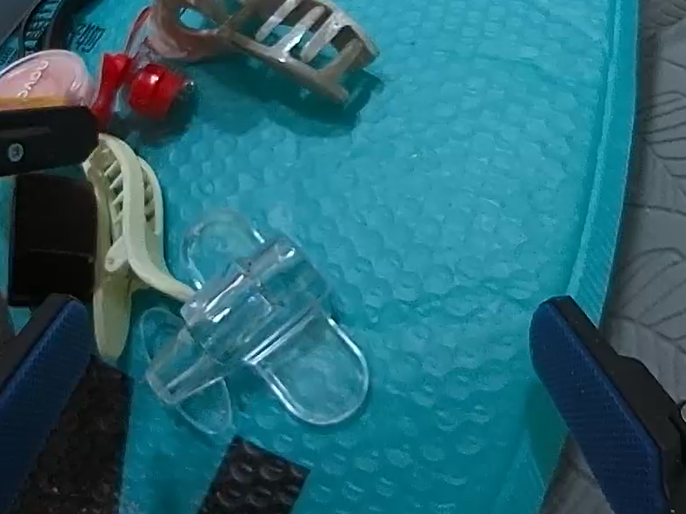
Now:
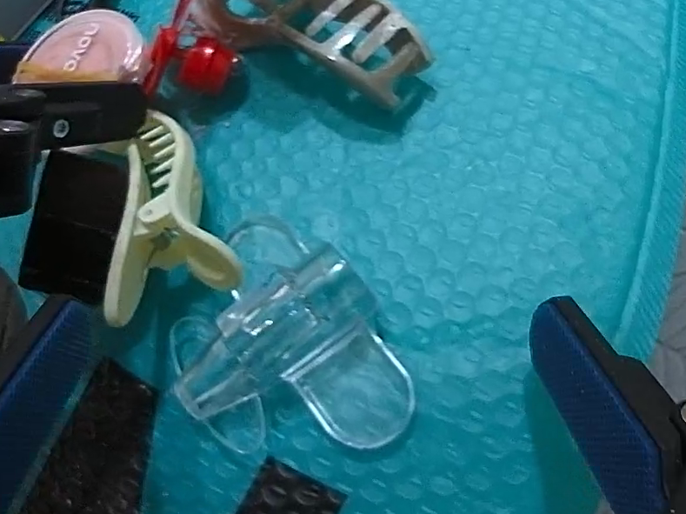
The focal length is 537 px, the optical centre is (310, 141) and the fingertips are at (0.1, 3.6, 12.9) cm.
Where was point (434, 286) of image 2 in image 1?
[382, 268]
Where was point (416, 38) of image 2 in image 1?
[359, 35]
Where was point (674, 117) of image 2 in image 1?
[616, 97]
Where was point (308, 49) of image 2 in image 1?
[259, 53]
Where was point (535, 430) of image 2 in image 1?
[488, 403]
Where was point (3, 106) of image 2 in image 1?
out of view
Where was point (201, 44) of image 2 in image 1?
[147, 72]
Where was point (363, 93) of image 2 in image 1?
[314, 90]
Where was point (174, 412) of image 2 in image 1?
[148, 399]
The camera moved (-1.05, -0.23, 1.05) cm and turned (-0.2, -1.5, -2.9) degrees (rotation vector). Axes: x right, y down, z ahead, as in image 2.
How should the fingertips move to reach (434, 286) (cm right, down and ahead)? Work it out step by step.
In image 1: (382, 268)
Lens distortion: too large to triangulate
Depth by eye: about 13.9 cm
Right of the camera: about 3.4 cm
Down from the camera: about 3.9 cm
From the fingertips = (right, down, depth) - fingertips = (3.4, 3.9, 13.9) - (0.1, 3.6, 12.9) = (3.3, 0.3, 1.0) cm
If I closed now, would that point be between the fingertips? maybe
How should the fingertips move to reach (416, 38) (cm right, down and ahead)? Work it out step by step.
In image 1: (359, 35)
Lens distortion: small
With the camera's turn undone = (359, 35) rotated by (0.2, 1.5, 2.9) degrees = (379, 36)
Parallax in x = 379 - 416 = -37 px
Pixels from centre = 379 - 310 = 69 px
Depth = (focal length * move right - pixels from centre * move ahead) / parallax = (537 * (-1.05) - 69 * 1.05) / (-37) = (-563.85 - 72.45) / (-37) = -636.3 / (-37) = 17.2 cm
Right of the camera = (x - centre x) * depth / focal length = (416 - 310) * 17.2 / 537 = 3.4 cm
Down from the camera = (y - centre y) * depth / focal length = (38 - 141) * 17.2 / 537 = -3.3 cm
From the fingertips = (right, down, depth) - fingertips = (3.4, -3.3, 17.2) - (0.1, 3.6, 12.9) = (3.3, -6.9, 4.3) cm
If I closed now, would that point be between the fingertips? no
